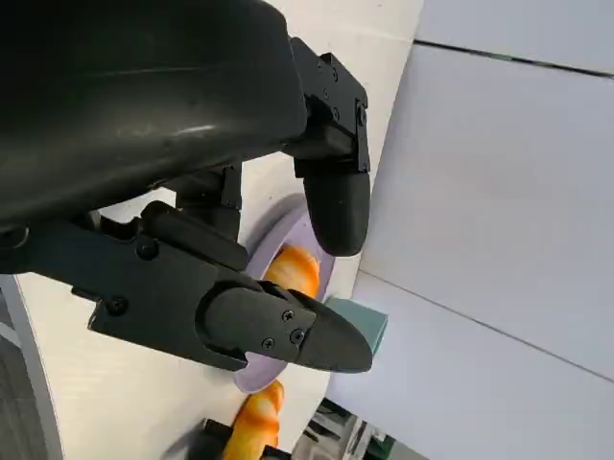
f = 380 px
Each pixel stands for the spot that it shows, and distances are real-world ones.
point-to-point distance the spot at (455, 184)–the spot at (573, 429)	46cm
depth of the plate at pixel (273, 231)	32cm
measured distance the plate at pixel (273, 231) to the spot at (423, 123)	37cm
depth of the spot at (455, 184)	59cm
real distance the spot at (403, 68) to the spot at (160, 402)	53cm
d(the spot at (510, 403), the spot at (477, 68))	57cm
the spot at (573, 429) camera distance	62cm
